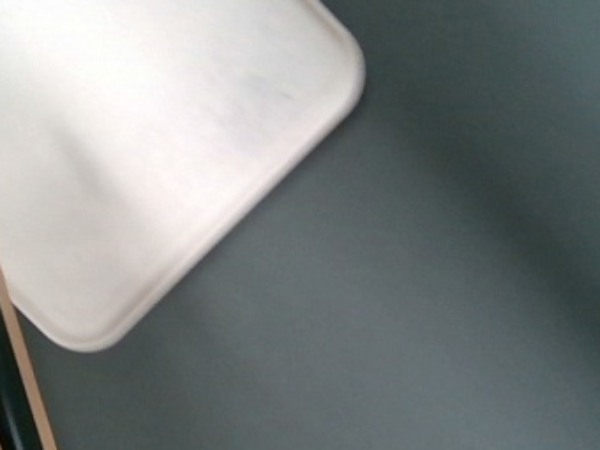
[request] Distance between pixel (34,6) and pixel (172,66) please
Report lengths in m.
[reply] 0.095 m
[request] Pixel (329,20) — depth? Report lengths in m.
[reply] 0.441 m
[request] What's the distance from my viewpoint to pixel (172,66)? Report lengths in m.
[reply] 0.438 m
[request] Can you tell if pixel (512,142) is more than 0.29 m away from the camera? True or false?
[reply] True
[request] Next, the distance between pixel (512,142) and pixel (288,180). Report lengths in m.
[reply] 0.146 m
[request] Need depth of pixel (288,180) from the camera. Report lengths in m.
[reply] 0.447 m
